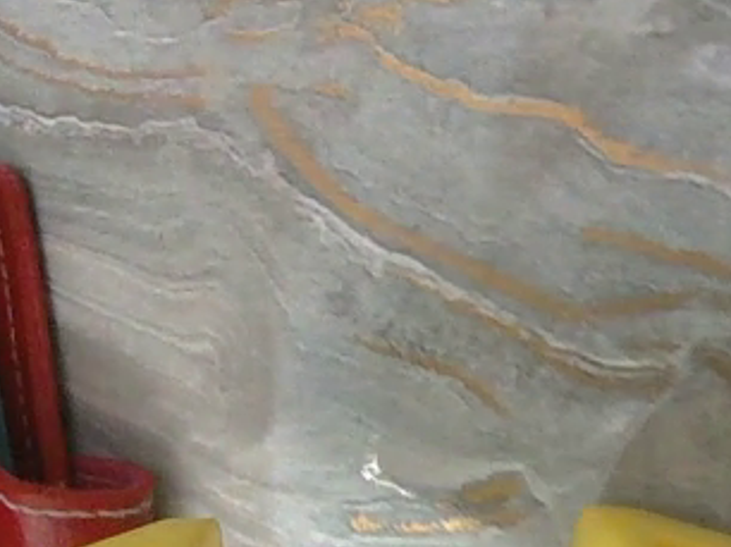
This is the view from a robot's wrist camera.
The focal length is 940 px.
Operator: Estimate how far from the lens the spot at pixel (65, 89) is. Answer in millimetres. Leave out the unit.
Robot: 116
Operator: How far is the spot at pixel (529, 259) from me, looking through this camera? Answer in millimetres. Leave out the unit.
Robot: 90
Operator: Can you measure the spot at pixel (328, 173) to the spot at pixel (65, 89)? Answer in millimetres. Leave out the unit.
Robot: 39
Operator: How far off is the spot at pixel (361, 459) from whoever took this picture? Answer in millimetres. Leave out the unit.
Robot: 107
Operator: If I drew a straight line from the spot at pixel (223, 376) to the spot at pixel (361, 459), how long would it be? Answer in millimetres. Leave out the unit.
Robot: 20
Operator: Can you tell if the spot at pixel (223, 376) is more than 53 millimeters away from the camera? Return a boolean.
Robot: true
Operator: Distance, the spot at pixel (381, 519) to the spot at pixel (316, 435)? Answer in millimetres. Leave out the unit.
Robot: 12
Operator: the depth at the spot at pixel (328, 173)? Answer in millimetres. Leave out the unit.
Robot: 99
